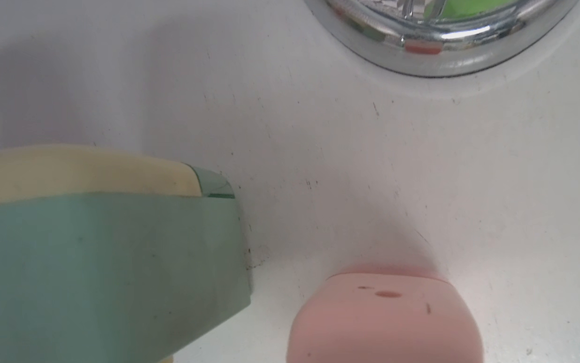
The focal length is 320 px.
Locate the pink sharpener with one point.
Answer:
(383, 354)

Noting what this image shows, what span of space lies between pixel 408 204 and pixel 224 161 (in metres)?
0.099

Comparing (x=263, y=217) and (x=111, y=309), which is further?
(x=263, y=217)

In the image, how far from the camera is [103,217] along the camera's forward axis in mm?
103

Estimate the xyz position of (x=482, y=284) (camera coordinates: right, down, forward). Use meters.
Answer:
(0.095, 0.047, 0.137)

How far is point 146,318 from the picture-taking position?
10.7 centimetres

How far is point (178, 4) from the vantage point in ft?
0.635

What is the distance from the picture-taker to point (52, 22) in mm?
214

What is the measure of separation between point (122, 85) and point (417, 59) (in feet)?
0.509

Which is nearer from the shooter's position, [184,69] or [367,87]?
[367,87]

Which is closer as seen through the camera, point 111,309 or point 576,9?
point 111,309

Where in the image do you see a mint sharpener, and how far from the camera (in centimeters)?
(92,281), 9.9 centimeters

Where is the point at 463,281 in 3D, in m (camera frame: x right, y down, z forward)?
(0.087, 0.046, 0.140)

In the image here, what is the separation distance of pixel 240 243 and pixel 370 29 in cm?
11.7

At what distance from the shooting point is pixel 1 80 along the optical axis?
0.728 feet

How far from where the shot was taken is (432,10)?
138 millimetres

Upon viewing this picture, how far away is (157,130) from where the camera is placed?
0.193 metres

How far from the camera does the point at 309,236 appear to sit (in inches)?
6.46

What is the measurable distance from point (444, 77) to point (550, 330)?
128mm
